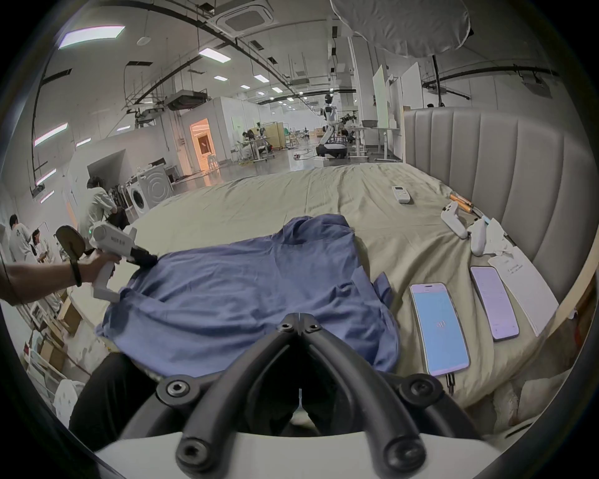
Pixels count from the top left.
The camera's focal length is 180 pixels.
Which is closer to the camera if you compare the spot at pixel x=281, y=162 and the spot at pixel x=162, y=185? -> The spot at pixel x=162, y=185.
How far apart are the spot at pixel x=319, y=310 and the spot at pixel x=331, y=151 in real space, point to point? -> 402.5cm.
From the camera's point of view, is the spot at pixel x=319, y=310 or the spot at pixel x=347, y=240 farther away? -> The spot at pixel x=347, y=240.
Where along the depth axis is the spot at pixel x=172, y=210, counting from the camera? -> 85.7cm.
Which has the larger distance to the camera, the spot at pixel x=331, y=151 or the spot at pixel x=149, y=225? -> The spot at pixel x=331, y=151.
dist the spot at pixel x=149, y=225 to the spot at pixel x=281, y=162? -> 436.1cm.
